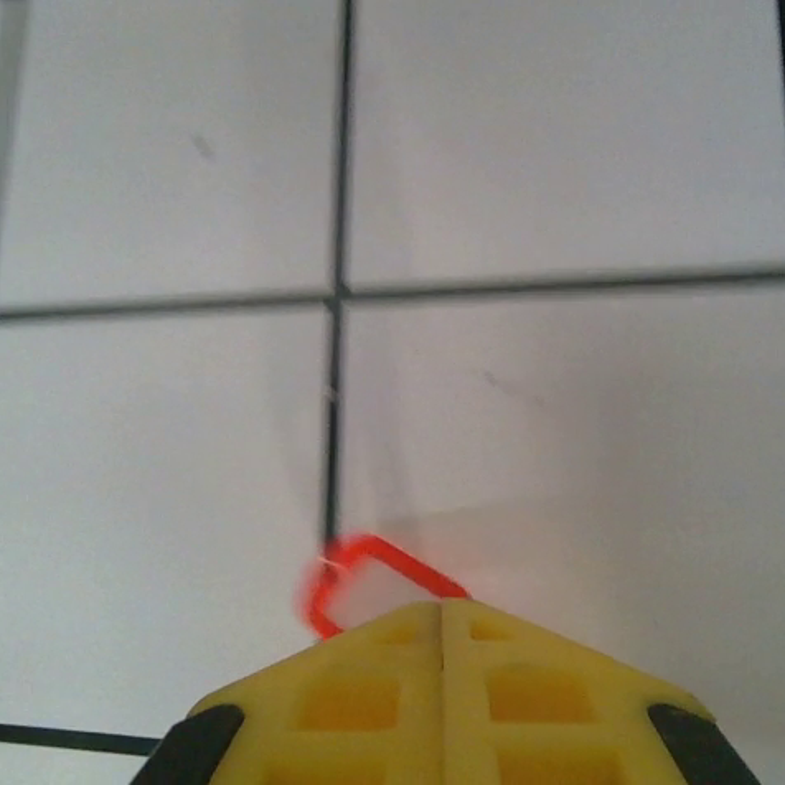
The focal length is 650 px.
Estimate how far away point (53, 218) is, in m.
0.170
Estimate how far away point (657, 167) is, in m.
0.140
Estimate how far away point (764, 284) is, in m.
0.132
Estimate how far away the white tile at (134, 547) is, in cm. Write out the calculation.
Physical size ≈ 9.4 cm
Endpoints: (123, 730), (149, 321)
Size in the image = √((149 - 123)² + (730 - 321)²) = 410 px
Distance = focal length × physical size / size in the image = 650 × 9.4 / 410 = 14.9 cm
